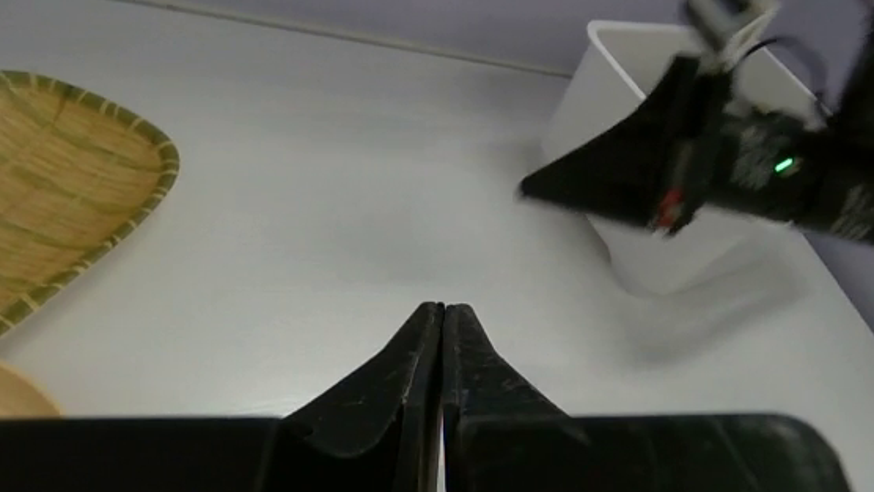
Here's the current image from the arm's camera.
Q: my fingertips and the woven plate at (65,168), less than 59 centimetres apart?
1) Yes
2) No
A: 1) Yes
